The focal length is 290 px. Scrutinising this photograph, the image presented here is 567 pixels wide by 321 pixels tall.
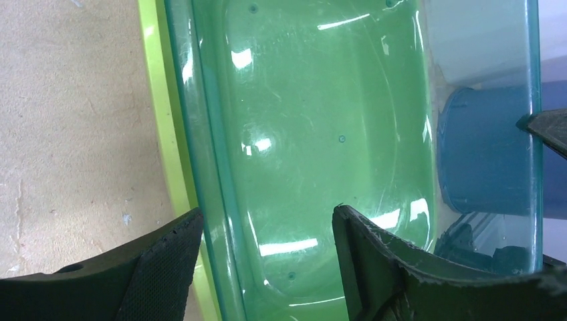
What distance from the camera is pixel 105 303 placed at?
63 millimetres

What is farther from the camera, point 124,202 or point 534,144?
point 534,144

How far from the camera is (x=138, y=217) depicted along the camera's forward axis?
214 millimetres

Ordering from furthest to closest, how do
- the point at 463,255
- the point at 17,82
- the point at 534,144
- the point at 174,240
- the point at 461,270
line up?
the point at 463,255 → the point at 534,144 → the point at 17,82 → the point at 174,240 → the point at 461,270

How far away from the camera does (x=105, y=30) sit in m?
0.198

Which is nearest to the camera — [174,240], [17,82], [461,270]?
[461,270]

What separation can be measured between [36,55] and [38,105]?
1.23 inches

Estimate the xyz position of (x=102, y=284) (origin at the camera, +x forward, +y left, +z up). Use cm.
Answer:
(6.2, 4.1, -2.7)

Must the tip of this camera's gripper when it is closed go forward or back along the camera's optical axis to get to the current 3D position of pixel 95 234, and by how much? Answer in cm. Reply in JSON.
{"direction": "forward", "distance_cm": 5.0}

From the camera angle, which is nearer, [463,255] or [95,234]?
[95,234]

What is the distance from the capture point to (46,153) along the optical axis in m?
0.181

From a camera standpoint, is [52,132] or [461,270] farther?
[52,132]

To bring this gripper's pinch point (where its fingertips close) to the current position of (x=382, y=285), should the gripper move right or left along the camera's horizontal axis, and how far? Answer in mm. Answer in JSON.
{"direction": "right", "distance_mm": 33}

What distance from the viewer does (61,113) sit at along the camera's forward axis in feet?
0.606

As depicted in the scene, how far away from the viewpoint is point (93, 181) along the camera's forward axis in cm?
19.7

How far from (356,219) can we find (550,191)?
0.434 meters

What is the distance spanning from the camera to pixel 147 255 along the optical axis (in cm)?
8.4

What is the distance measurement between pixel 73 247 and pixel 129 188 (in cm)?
5.0

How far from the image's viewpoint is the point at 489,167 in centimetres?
43.9

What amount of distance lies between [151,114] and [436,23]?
1.491 feet

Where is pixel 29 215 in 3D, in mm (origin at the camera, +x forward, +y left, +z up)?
(177, 161, -32)

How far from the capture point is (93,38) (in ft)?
0.638

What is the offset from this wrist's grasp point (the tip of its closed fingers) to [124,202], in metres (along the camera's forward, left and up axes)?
(0.060, 0.112, -0.003)

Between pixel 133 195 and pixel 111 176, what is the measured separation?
21mm

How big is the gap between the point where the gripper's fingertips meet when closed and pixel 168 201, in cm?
11.7

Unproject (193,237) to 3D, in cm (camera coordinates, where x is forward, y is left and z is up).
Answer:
(12.6, 4.1, -3.3)

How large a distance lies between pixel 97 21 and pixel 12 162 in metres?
0.106
